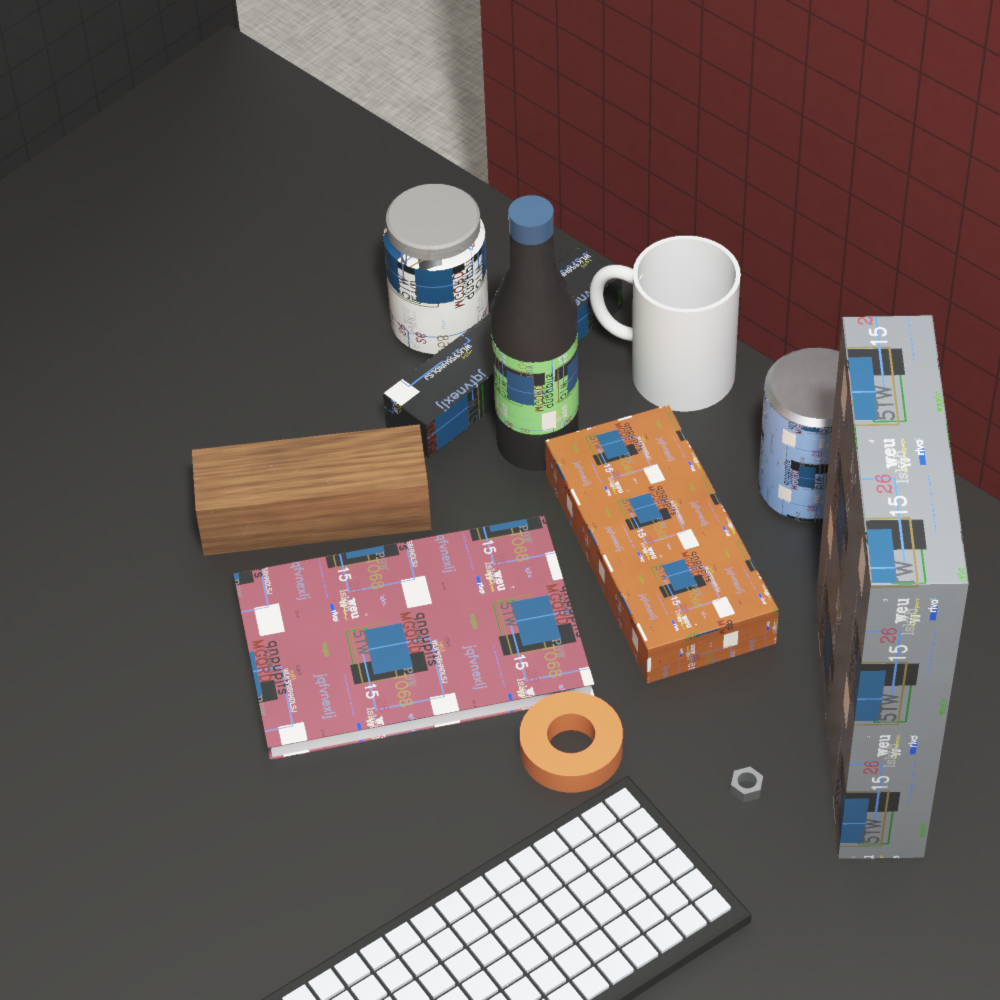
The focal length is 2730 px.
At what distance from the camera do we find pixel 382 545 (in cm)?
193.5

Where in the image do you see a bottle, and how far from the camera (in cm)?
(533, 341), 187.0 cm

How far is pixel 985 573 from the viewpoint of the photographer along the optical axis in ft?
6.24

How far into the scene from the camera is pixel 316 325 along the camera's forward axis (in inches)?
81.69

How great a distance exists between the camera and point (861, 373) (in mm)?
1640

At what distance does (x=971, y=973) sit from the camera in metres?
1.70

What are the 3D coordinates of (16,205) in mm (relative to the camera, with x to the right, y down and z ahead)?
(-384, -234, 2169)

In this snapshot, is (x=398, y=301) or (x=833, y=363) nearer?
(x=833, y=363)

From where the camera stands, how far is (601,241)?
270.7 cm

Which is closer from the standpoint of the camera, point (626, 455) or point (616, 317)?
point (626, 455)

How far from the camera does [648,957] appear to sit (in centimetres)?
169.5

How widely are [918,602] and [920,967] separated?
281 millimetres

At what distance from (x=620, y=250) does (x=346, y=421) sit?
2.441 feet

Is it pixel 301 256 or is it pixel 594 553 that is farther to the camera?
pixel 301 256

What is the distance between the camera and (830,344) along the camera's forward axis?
8.336 ft

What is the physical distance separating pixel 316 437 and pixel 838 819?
466 mm

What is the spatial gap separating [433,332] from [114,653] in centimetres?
34.7

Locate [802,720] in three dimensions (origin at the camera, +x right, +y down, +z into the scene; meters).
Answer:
(0.202, 0.147, 1.827)
